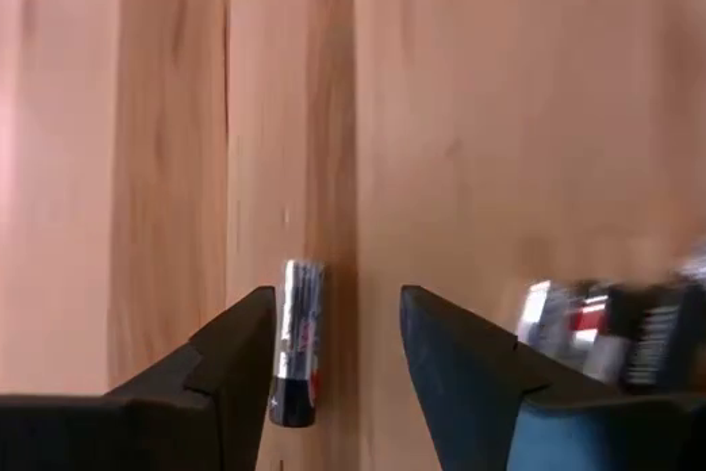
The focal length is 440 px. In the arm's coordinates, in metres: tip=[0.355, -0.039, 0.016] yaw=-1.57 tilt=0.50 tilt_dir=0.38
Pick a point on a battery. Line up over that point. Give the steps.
Battery: at (294, 375)
Going straight down, the gripper lands at: (355, 302)
Offset right in the image ≈ -0.018 m
Offset up in the image ≈ -0.021 m
Image right, in the arm's axes = (cos(yaw), sin(yaw)) = (cos(-1.57), sin(-1.57)) = (0.001, -1.000)
Image up, in the arm's axes = (-sin(yaw), cos(yaw)) = (1.000, 0.001)
Move = offset right · image right + offset up · image up = -0.018 · (0.001, -1.000) + (-0.021) · (1.000, 0.001) = (-0.021, 0.018) m
New position = tip + move = (0.355, -0.039) + (-0.021, 0.018) = (0.334, -0.021) m
Length of the move = √((-0.021)² + 0.018²) = 0.028 m
Lined up already (within 0.02 m)? 0.028 ≥ 0.02, so no
